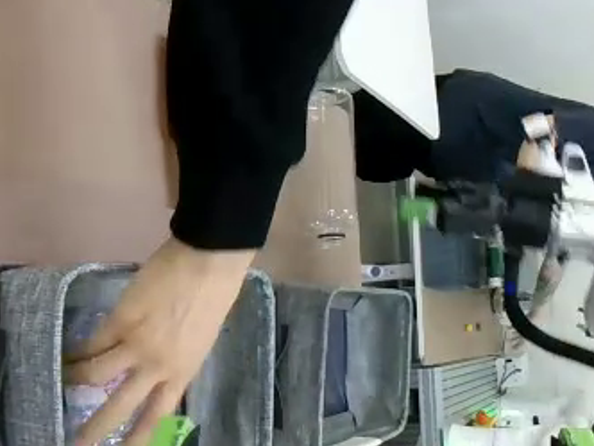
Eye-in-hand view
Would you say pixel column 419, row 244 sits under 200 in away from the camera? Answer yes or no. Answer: yes
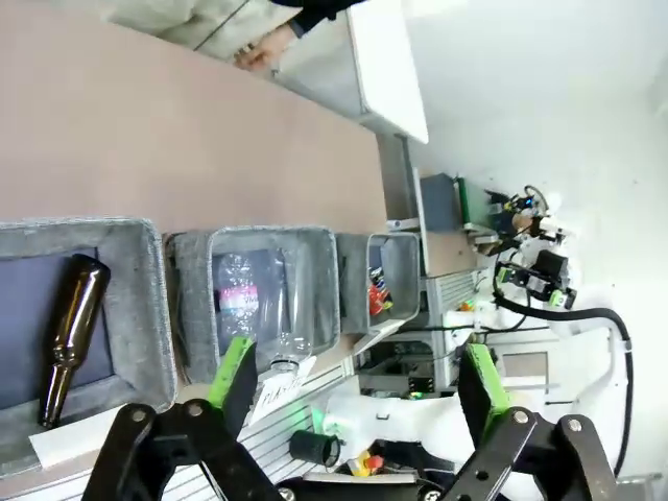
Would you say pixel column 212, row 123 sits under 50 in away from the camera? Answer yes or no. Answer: yes
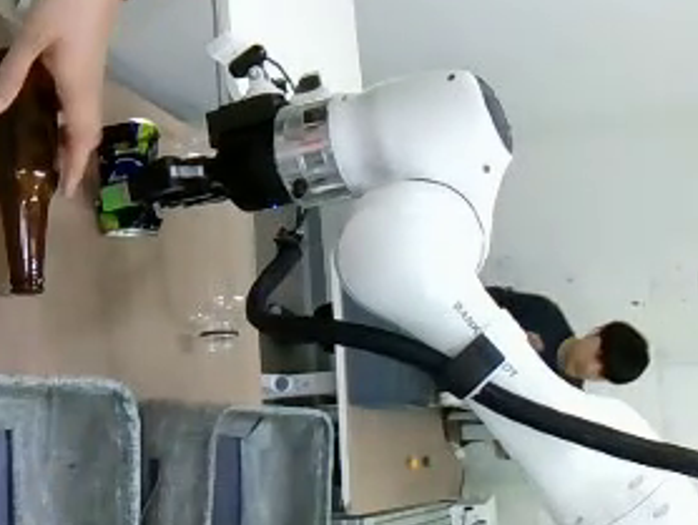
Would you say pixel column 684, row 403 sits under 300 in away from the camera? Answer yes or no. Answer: yes
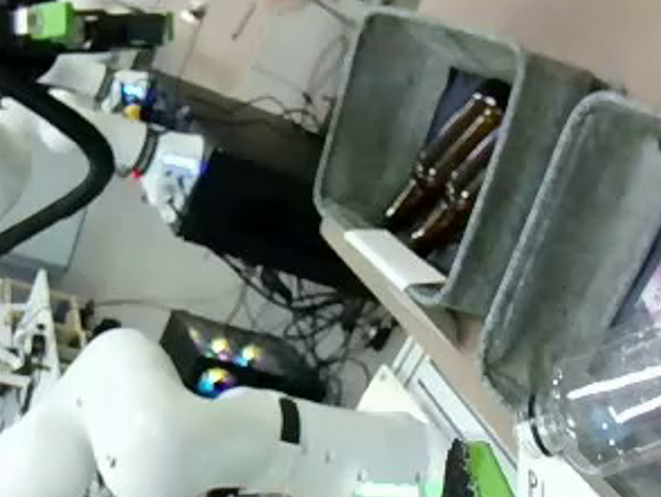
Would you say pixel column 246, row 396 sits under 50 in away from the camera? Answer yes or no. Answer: yes
